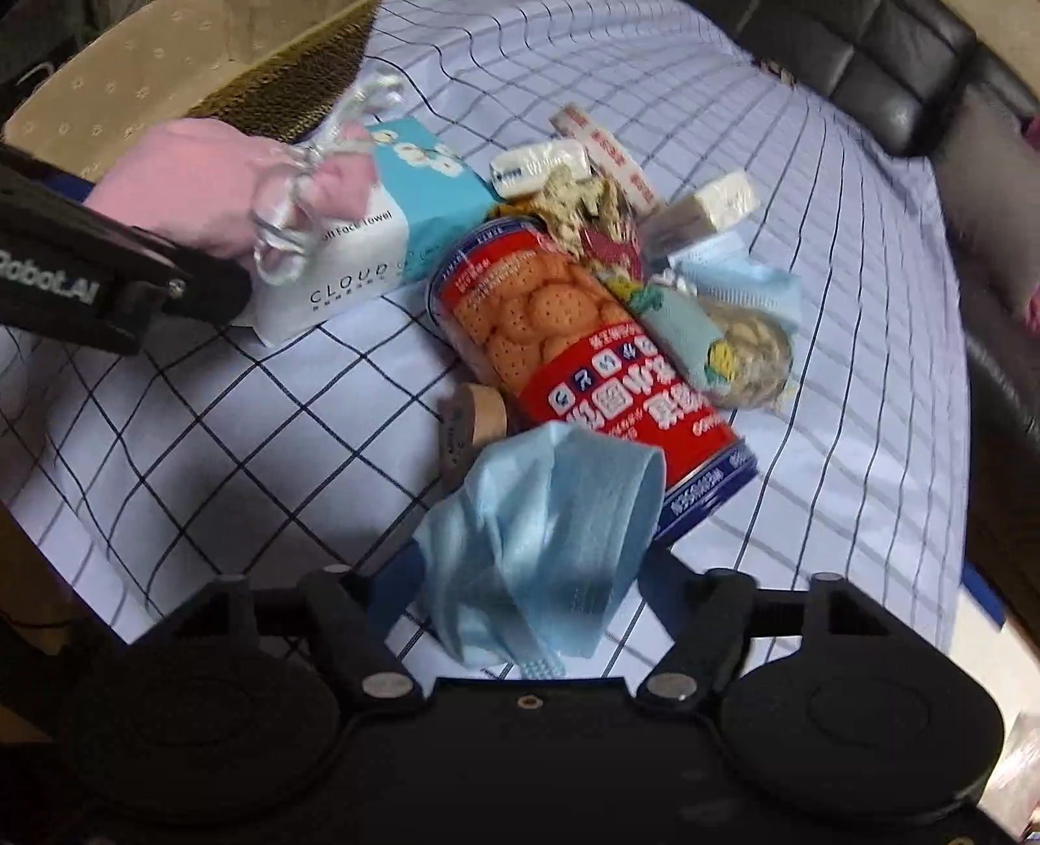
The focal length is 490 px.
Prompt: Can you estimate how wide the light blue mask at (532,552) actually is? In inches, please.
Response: approx. 2.6in

